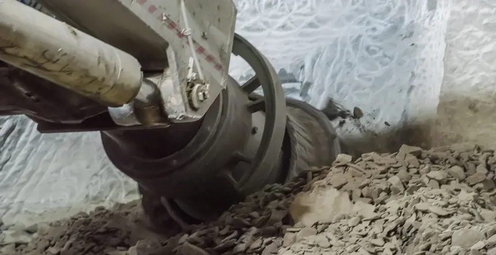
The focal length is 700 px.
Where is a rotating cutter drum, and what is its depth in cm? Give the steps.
Position in the image: (224, 149)
Edge pixels: (139, 183), (321, 112)
Span in the image = √((321 - 139)² + (183 - 112)²) = 195 px
True span ≈ 91.7 cm
Distance from the camera = focal length · true span / span in the image = 700 · 91.7 / 195 = 329.2 cm
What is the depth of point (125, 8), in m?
2.386
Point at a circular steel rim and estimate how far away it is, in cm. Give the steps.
Position in the image: (265, 105)
Edge pixels: (251, 44), (269, 172)
Span in the image = √((269 - 251)² + (172 - 44)²) = 129 px
True span ≈ 61.2 cm
Distance from the camera = focal length · true span / span in the image = 700 · 61.2 / 129 = 332.1 cm
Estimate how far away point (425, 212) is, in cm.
277.2
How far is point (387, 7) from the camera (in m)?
4.089
